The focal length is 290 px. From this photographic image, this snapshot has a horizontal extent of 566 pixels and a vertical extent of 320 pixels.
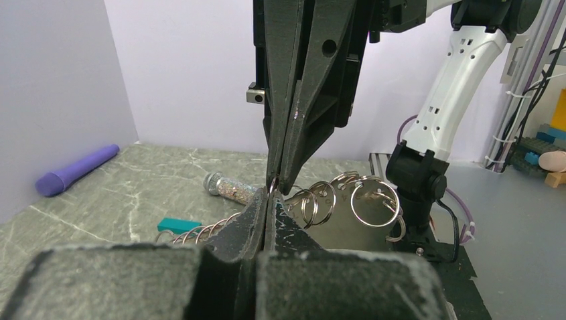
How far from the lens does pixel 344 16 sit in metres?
0.15

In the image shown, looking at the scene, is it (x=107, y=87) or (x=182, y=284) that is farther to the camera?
(x=107, y=87)

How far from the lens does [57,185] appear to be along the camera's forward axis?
2.018ft

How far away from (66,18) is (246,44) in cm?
40.5

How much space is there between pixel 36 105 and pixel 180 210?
377 mm

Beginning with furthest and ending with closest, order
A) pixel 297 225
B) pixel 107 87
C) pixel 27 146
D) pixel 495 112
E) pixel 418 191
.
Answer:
pixel 107 87 → pixel 495 112 → pixel 27 146 → pixel 418 191 → pixel 297 225

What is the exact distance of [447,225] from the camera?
1.747 ft

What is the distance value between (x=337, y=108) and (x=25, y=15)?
698 mm

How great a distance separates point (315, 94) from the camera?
156 millimetres

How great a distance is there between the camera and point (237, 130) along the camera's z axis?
0.83 metres

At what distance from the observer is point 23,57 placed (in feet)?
1.85

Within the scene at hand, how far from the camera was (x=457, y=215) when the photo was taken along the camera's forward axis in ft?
1.88

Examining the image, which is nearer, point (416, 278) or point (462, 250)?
point (416, 278)

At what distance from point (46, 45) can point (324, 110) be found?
0.71 meters

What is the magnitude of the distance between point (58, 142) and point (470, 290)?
2.764ft

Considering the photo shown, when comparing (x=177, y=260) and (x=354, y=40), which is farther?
(x=354, y=40)

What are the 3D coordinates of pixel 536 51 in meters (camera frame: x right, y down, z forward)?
(0.512, -0.219, 0.581)

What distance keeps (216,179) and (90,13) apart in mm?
529

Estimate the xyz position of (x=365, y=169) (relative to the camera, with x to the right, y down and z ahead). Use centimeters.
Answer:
(20.8, 2.4, 73.0)

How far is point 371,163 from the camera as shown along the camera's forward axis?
2.495 feet

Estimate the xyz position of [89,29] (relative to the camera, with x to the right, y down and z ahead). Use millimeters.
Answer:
(-476, -322, 704)

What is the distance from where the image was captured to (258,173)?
71.3 centimetres

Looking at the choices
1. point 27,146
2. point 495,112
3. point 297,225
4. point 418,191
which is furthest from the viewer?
point 495,112
